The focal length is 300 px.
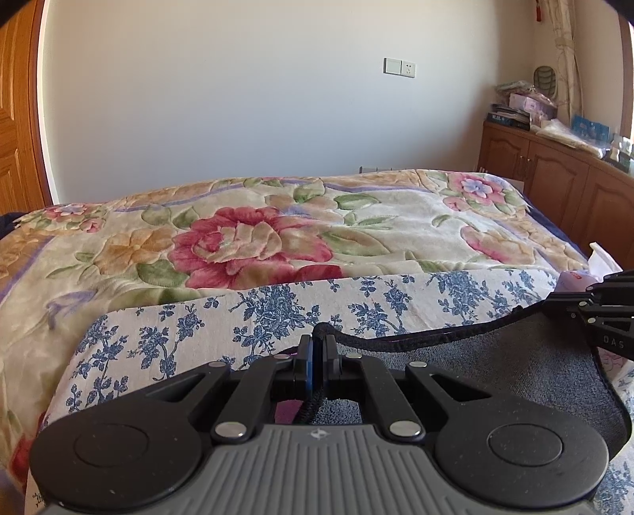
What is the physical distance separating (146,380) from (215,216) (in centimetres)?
37.5

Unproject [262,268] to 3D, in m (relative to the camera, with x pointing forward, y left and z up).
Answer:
(0.387, 0.076, 0.008)

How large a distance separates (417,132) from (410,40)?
0.513 metres

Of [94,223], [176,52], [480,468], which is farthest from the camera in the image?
[176,52]

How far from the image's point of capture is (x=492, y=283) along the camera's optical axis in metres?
0.344

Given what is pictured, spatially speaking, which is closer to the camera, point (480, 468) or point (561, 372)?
point (480, 468)

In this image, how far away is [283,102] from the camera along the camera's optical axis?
1.180 m

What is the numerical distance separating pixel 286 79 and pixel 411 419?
1.409 m

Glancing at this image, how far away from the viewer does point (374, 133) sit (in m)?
1.331

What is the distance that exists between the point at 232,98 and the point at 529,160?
56.65 inches

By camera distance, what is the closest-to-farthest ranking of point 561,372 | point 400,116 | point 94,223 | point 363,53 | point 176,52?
point 561,372 → point 94,223 → point 176,52 → point 363,53 → point 400,116

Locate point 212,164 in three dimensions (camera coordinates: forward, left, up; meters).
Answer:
(1.276, 0.514, 0.524)

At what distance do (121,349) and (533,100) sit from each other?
180.8 centimetres

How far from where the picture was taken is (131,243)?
0.447 m

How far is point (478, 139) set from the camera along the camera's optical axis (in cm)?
140.7

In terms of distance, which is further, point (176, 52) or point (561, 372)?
point (176, 52)

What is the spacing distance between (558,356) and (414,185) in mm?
578

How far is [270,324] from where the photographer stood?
0.281m

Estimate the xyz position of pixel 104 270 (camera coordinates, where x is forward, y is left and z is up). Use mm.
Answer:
(377, 343, 7)

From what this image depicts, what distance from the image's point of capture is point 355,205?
59.2 centimetres

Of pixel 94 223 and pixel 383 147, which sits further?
pixel 383 147

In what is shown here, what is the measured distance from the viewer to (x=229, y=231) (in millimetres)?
486

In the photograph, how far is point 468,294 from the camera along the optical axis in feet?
1.072
